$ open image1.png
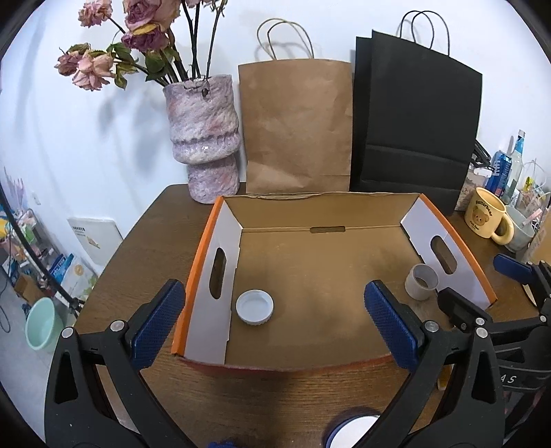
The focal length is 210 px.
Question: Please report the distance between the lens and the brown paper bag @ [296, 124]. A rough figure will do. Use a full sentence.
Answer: The depth of the brown paper bag @ [296, 124] is 34 centimetres.

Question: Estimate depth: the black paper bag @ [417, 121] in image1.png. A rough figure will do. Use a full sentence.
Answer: Looking through the camera, the black paper bag @ [417, 121] in image1.png is about 27 centimetres away.

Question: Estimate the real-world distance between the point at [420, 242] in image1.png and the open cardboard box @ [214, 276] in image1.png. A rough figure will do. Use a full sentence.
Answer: The direct distance between the point at [420, 242] in image1.png and the open cardboard box @ [214, 276] in image1.png works out to 30 centimetres.

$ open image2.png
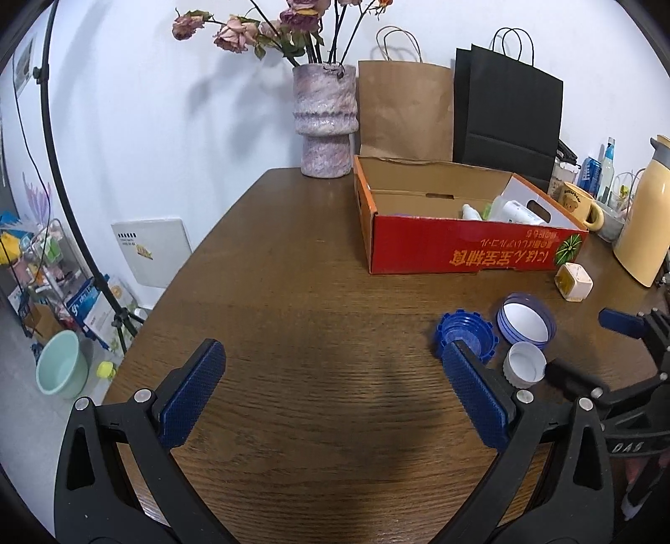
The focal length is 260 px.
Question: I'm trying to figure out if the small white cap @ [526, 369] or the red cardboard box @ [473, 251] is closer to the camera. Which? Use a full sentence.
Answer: In the comparison between the small white cap @ [526, 369] and the red cardboard box @ [473, 251], the closer to the camera is the small white cap.

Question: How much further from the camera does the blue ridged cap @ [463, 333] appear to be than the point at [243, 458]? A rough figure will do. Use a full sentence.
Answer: Taking the point at [243, 458] as the reference, the blue ridged cap @ [463, 333] is farther away by 7 centimetres.

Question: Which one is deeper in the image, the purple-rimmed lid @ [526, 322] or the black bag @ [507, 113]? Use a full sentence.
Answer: Of the black bag @ [507, 113] and the purple-rimmed lid @ [526, 322], the more remote from the camera is the black bag.

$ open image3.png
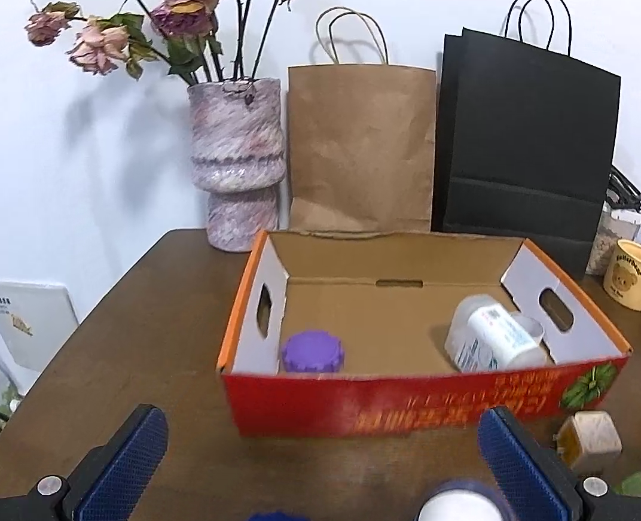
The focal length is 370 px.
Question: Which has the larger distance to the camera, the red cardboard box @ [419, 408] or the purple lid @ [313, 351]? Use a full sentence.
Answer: Checking the red cardboard box @ [419, 408] against the purple lid @ [313, 351], the farther from the camera turns out to be the purple lid.

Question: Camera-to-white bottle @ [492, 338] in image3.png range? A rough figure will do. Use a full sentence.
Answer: The white bottle @ [492, 338] in image3.png lies at roughly 26 centimetres from the camera.

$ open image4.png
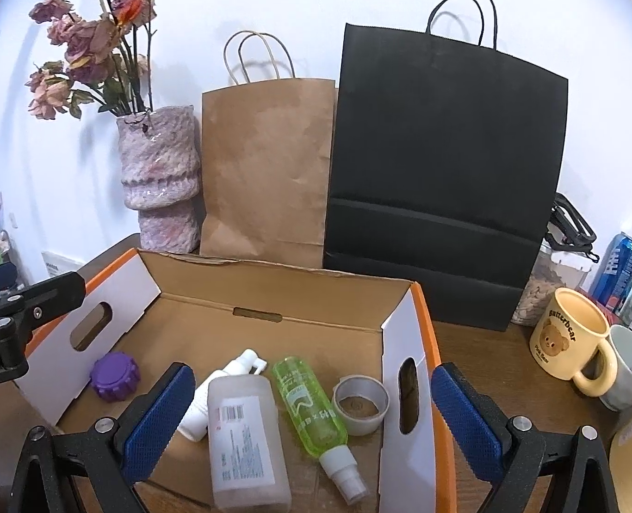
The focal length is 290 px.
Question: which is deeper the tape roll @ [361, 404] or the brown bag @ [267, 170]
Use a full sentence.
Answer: Of the tape roll @ [361, 404] and the brown bag @ [267, 170], the camera is farther from the brown bag.

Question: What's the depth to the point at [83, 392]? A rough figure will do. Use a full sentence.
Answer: The z-distance from the camera to the point at [83, 392] is 18 centimetres.

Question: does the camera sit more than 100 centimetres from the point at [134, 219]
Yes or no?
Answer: No

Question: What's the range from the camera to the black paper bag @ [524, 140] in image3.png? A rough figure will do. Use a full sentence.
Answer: From where the picture was taken, the black paper bag @ [524, 140] in image3.png is about 41 centimetres away.

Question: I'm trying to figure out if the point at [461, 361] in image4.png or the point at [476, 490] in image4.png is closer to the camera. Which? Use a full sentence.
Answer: Weighing the point at [461, 361] in image4.png against the point at [476, 490] in image4.png for camera distance, the nearer is the point at [476, 490] in image4.png.

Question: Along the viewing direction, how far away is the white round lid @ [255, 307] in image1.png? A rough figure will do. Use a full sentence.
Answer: Measured from the camera, the white round lid @ [255, 307] in image1.png is 21 centimetres away.

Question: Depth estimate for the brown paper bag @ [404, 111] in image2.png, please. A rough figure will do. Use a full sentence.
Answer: The camera's distance to the brown paper bag @ [404, 111] in image2.png comes out to 45 centimetres.

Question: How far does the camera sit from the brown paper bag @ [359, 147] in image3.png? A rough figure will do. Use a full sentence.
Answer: Measured from the camera, the brown paper bag @ [359, 147] in image3.png is 48 centimetres away.

